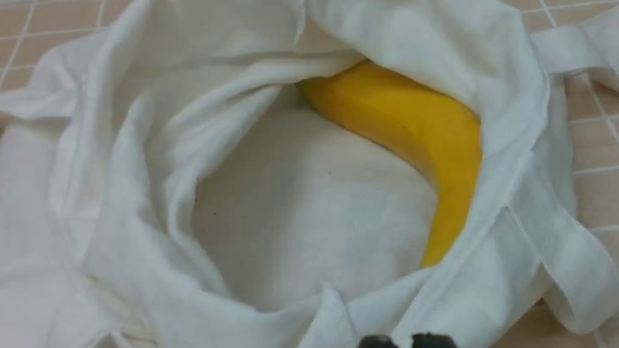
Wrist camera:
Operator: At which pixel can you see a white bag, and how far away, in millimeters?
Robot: [326, 346], 230 mm
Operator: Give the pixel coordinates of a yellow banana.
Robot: [429, 133]
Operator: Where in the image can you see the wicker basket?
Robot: I can't find the wicker basket in this picture.
